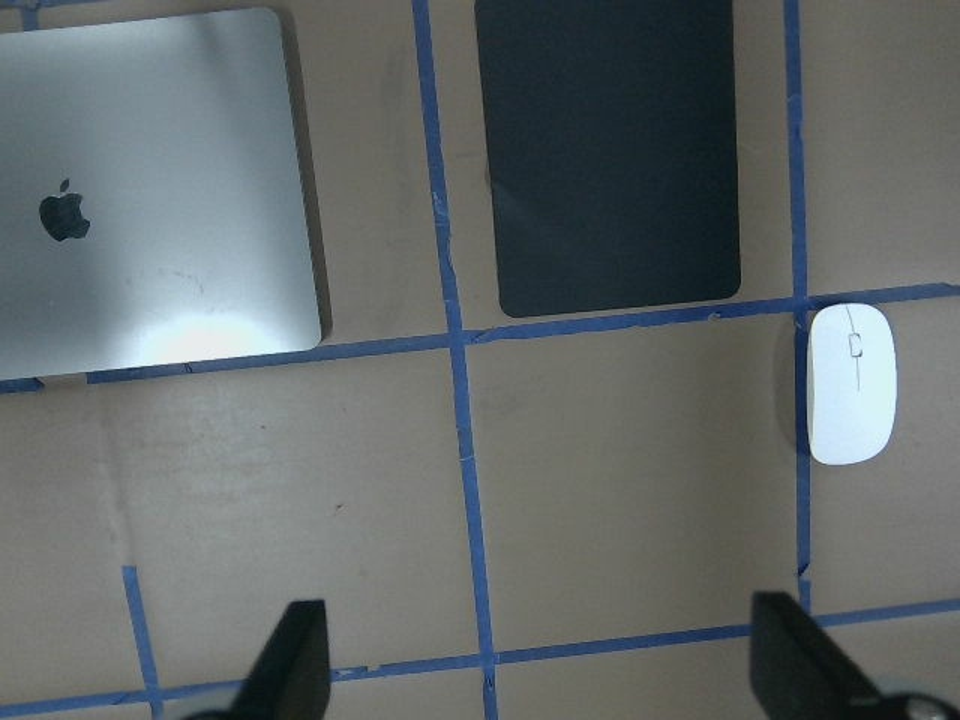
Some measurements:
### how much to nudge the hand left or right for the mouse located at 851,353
Right: 9.5 inches.

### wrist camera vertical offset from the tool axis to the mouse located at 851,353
Up: 1.1 inches.

